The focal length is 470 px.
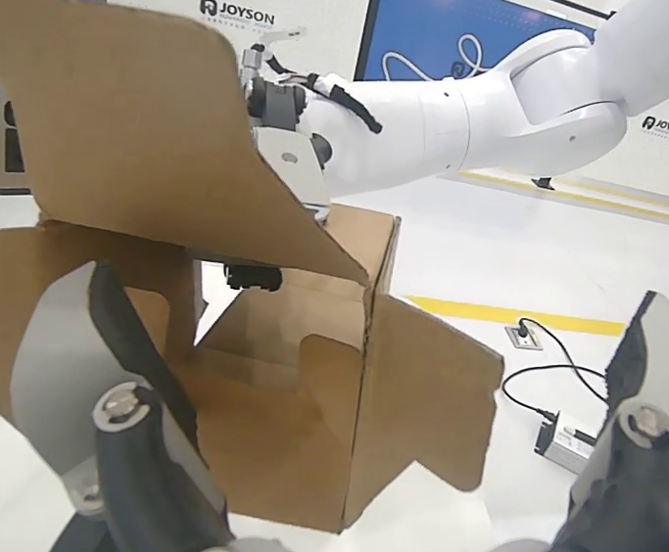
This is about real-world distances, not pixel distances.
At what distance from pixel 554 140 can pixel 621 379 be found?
352 millimetres

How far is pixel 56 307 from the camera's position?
9.7 cm

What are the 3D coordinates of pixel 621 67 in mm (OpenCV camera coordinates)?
(237, -175, 356)

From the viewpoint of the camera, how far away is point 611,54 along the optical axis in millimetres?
359

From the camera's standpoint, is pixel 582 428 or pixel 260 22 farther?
pixel 260 22

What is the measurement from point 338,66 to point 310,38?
0.213 meters

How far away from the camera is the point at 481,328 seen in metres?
1.697

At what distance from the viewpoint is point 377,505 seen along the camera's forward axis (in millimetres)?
400

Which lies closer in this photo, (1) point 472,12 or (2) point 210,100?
(2) point 210,100

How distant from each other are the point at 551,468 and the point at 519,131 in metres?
1.125

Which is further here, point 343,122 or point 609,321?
point 609,321

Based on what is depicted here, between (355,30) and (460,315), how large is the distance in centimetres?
181.5

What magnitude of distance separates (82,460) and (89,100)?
0.060 meters

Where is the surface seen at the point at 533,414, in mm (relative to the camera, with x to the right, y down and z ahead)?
(602, 423, 1359)

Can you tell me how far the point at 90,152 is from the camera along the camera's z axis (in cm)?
8.0

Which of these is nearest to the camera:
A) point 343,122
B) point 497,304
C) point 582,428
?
point 343,122

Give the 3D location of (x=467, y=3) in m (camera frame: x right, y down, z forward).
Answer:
(0.736, -1.528, 2.507)

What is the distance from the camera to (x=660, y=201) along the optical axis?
337.5 centimetres

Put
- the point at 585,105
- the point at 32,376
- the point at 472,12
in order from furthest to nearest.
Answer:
the point at 472,12, the point at 585,105, the point at 32,376

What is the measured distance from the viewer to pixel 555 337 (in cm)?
172.2

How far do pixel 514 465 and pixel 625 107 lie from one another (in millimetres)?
1073

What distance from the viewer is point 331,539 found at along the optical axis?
36.9cm

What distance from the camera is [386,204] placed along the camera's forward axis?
2.490m
